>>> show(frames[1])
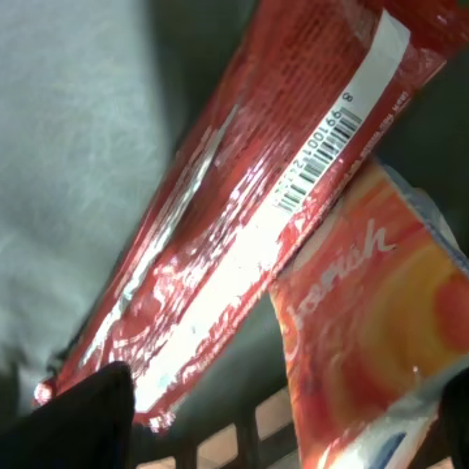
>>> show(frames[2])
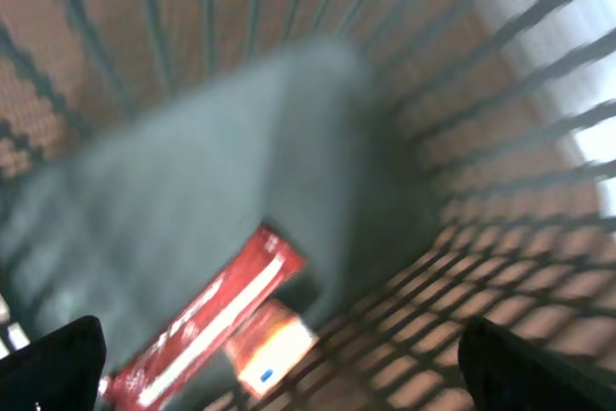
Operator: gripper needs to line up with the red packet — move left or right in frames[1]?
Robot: right
